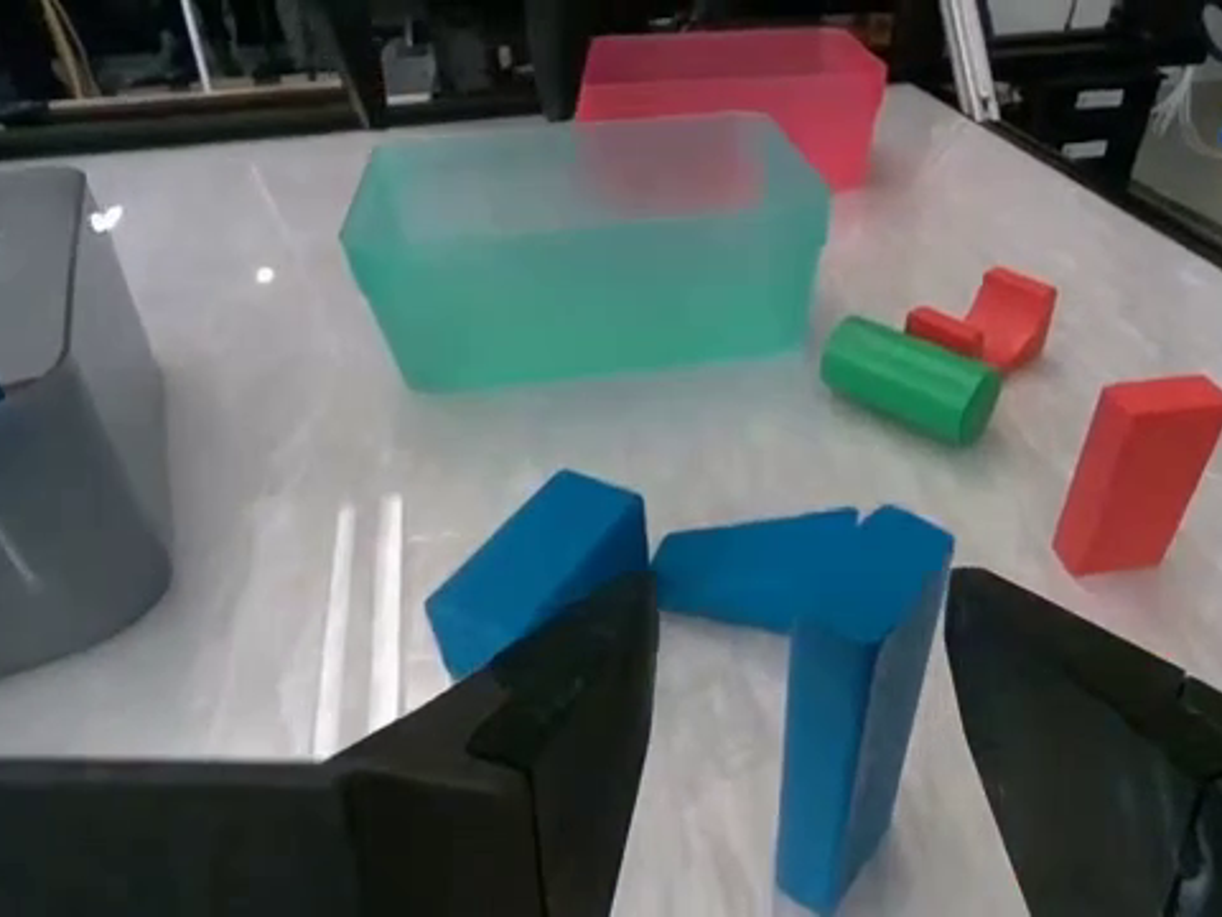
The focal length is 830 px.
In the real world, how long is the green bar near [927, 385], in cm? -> about 6.4 cm
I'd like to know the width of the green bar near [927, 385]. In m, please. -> about 0.029 m
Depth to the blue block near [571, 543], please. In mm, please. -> about 218 mm
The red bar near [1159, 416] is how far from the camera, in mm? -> about 213 mm
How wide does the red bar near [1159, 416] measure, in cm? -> about 3.3 cm
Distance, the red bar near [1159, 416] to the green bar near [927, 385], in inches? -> about 3.5 in
